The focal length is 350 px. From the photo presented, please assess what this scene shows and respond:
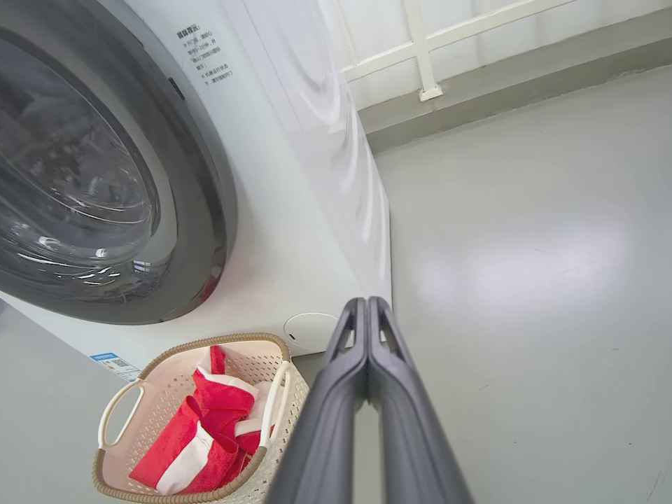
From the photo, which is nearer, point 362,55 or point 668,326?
point 668,326

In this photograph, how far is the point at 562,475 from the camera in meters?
0.37

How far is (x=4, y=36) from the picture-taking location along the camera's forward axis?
1.024 feet

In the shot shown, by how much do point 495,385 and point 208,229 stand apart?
1.490 ft

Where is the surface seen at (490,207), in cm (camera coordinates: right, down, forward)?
(36.2, -10.4, 79.7)

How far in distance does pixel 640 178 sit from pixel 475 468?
2.243ft

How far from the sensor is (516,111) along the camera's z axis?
1090 millimetres

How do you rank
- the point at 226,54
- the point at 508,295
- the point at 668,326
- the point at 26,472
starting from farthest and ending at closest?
the point at 26,472 → the point at 508,295 → the point at 668,326 → the point at 226,54

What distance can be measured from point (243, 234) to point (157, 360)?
1.062 ft

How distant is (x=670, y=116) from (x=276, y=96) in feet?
3.23

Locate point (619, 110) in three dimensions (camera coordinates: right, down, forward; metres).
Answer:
(0.754, -0.378, 0.883)

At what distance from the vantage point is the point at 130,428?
0.55 meters

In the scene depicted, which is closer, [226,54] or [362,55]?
[226,54]

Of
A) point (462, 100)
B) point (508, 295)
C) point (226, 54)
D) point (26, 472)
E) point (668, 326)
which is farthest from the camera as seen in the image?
point (462, 100)

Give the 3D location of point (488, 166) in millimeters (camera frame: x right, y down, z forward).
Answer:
(410, -229, 923)

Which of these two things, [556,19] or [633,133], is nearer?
[633,133]

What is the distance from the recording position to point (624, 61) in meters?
0.97

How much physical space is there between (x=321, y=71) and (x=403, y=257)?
40.9cm

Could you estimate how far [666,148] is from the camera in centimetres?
71.3

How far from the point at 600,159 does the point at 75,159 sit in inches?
39.38

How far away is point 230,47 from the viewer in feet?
1.06

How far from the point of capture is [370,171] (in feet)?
2.61

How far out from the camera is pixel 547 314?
541mm
